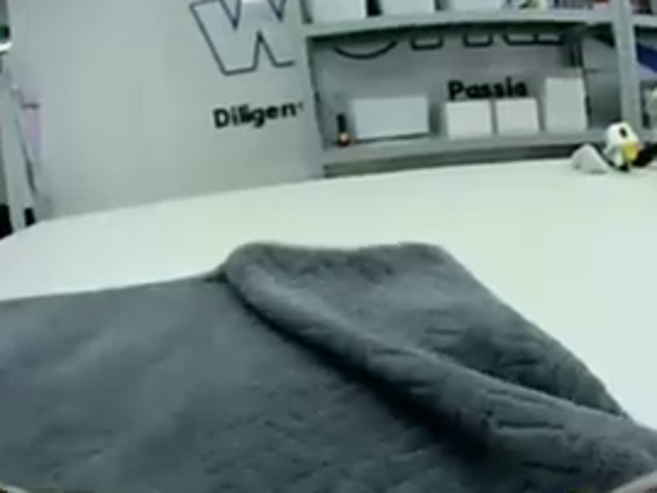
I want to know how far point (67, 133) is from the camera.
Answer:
259 cm.
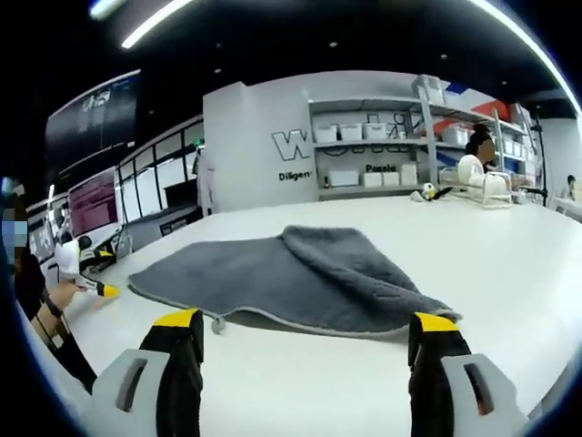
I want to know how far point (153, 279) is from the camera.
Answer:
36 cm.
